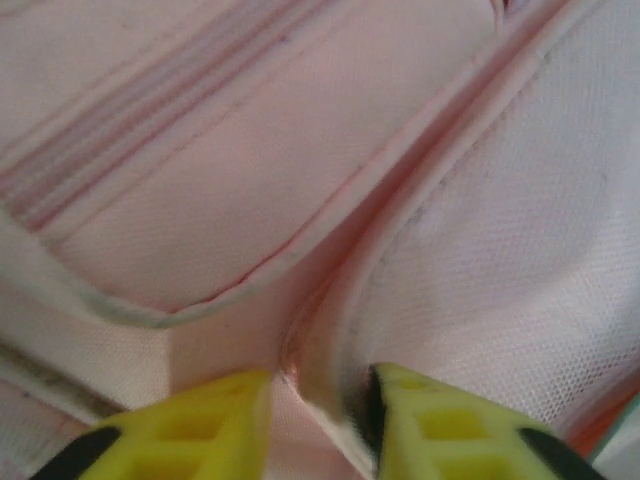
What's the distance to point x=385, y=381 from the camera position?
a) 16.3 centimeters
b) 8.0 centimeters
b)
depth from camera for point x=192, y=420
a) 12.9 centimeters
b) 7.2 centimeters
b)
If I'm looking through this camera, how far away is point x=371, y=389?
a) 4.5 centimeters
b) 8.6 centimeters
b)
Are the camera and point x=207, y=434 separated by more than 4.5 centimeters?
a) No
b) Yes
b)
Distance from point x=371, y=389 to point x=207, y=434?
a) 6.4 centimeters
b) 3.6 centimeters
b)
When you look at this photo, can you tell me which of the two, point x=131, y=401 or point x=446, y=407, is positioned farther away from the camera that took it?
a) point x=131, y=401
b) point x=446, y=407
a)
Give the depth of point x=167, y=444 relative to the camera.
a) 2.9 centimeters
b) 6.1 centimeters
b)
